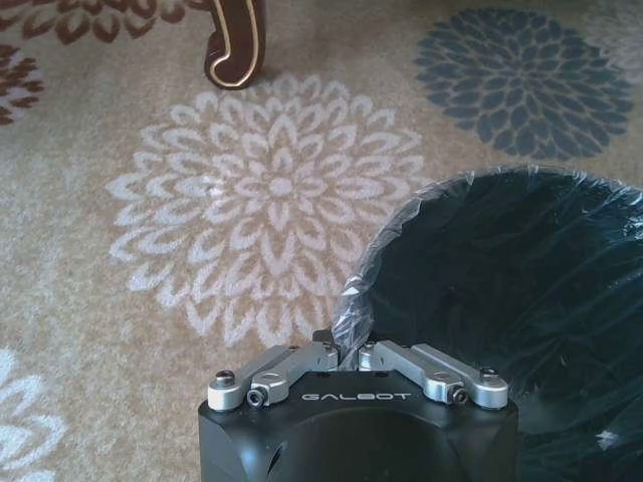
Q: Which is farther away in this picture, the surface at (605, 29) or the surface at (588, 114)?
A: surface at (605, 29)
Q: Which is nearer to the camera, would you say: the surface at (194, 452) or the surface at (152, 187)?
A: surface at (194, 452)
Q: How far is the surface at (592, 244) from where the picture was taken? Use cm. Number only.
A: 23.4
Q: distance from camera to the surface at (219, 283)? Use cm. Number only.
A: 48.0
Q: What's the camera's distance to the surface at (355, 332)? Use cm. Number only.
A: 17.5
